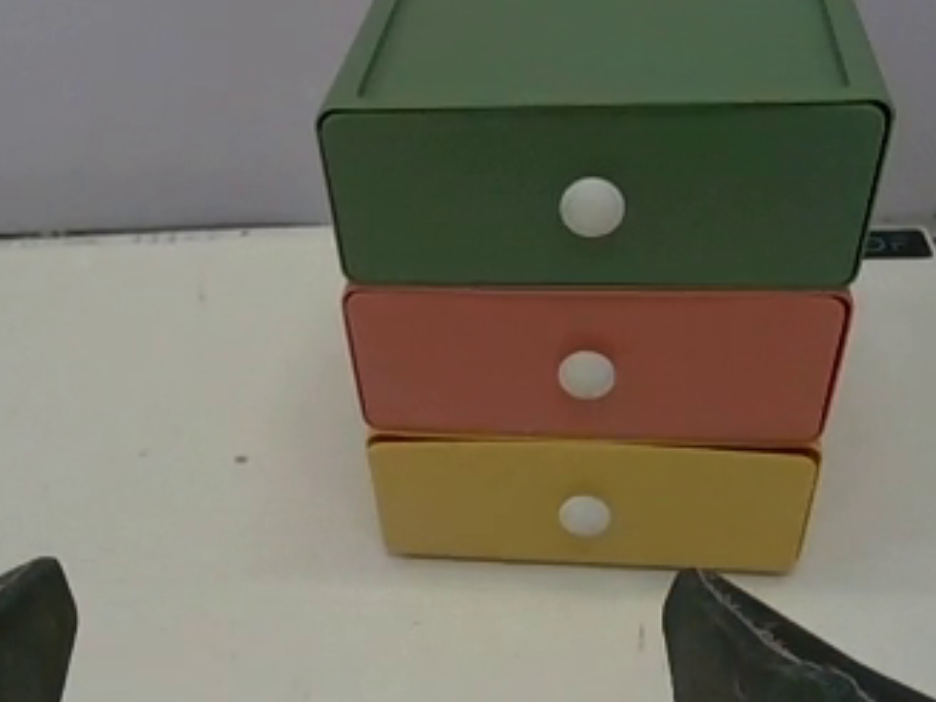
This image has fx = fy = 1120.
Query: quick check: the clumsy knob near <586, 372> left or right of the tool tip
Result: right
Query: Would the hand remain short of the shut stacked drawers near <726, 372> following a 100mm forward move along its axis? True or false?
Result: True.
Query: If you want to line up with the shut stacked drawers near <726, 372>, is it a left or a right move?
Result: right
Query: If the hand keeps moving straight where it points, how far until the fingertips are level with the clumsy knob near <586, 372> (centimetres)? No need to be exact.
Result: 21
